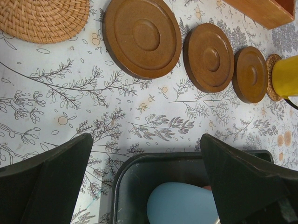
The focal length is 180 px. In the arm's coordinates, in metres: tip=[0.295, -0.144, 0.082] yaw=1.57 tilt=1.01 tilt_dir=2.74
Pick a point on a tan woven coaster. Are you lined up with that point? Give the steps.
Tan woven coaster: pixel (271, 77)
Spot straight below the gripper: (112, 131)
Gap right in the picture ~ 0.358 m
Gap up in the picture ~ 0.107 m
Picture right, in the arm's axes = (cos(yaw), sin(yaw)) = (cos(1.57), sin(1.57)) = (0.001, 1.000)
Picture up, in the arm's axes = (-sin(yaw), cos(yaw)) = (-1.000, 0.001)
Move = gap right * picture right + gap up * picture up = 0.358 * (0.001, 1.000) + 0.107 * (-1.000, 0.001) = (-0.107, 0.358) m
Target = tip + move = (0.295, -0.144) + (-0.107, 0.358) = (0.188, 0.214) m
Distance to move = sqrt((-0.107)**2 + 0.358**2) = 0.374 m
Lined up (within 0.02 m)? 0.374 >= 0.02, so no
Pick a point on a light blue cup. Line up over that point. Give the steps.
Light blue cup: pixel (181, 205)
Spot straight below the gripper: (112, 131)
Gap right in the picture ~ 0.050 m
Gap up in the picture ~ -0.073 m
Picture right, in the arm's axes = (cos(yaw), sin(yaw)) = (cos(1.57), sin(1.57)) = (0.001, 1.000)
Picture up, in the arm's axes = (-sin(yaw), cos(yaw)) = (-1.000, 0.001)
Move = gap right * picture right + gap up * picture up = 0.050 * (0.001, 1.000) + (-0.073) * (-1.000, 0.001) = (0.073, 0.050) m
Target = tip + move = (0.295, -0.144) + (0.073, 0.050) = (0.368, -0.094) m
Distance to move = sqrt(0.073**2 + 0.050**2) = 0.088 m
Already lined up (within 0.02 m)? 0.088 >= 0.02, so no
